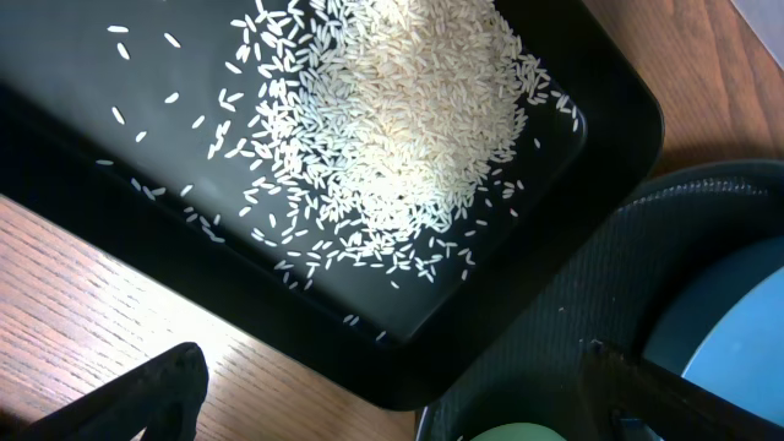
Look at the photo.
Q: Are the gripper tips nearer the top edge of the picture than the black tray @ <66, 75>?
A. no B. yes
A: A.
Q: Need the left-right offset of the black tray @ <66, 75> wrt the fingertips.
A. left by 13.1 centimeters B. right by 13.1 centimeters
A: A.
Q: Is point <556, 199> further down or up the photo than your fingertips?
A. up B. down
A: A.
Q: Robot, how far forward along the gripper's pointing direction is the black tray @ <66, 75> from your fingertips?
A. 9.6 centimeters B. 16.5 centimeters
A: A.
